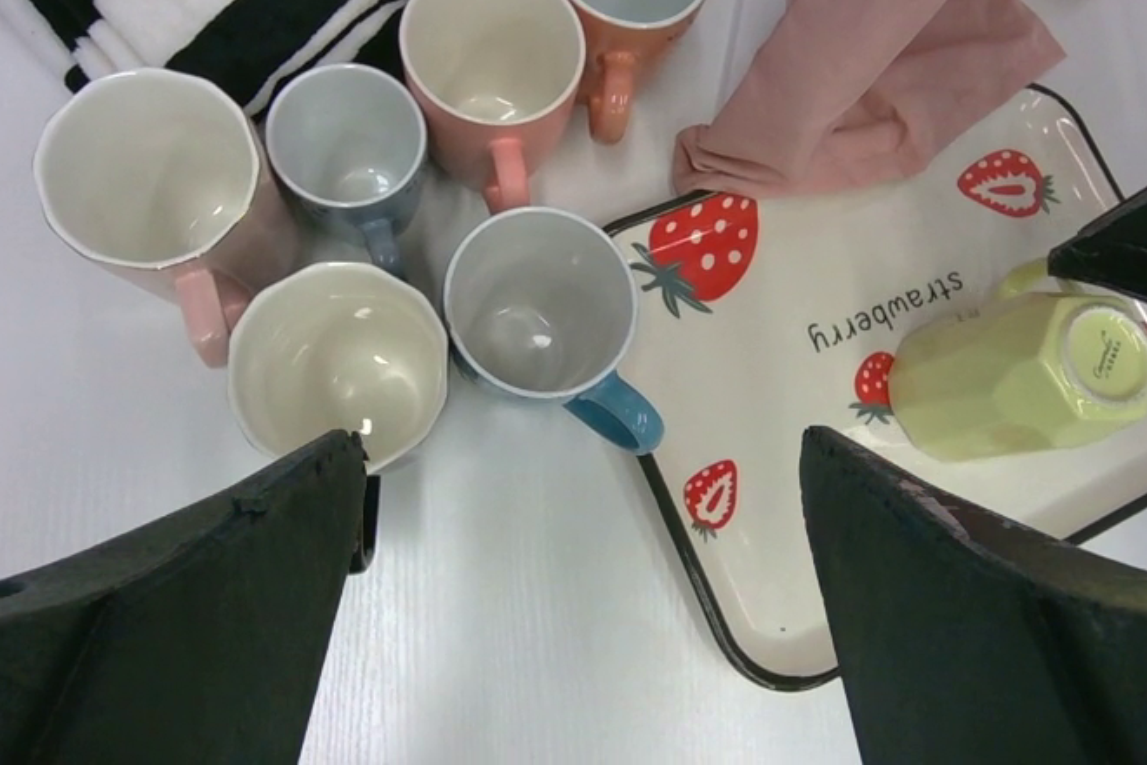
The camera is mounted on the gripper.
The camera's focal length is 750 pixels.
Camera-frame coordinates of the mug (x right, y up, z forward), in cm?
(19.5, -1.1, 33.5)
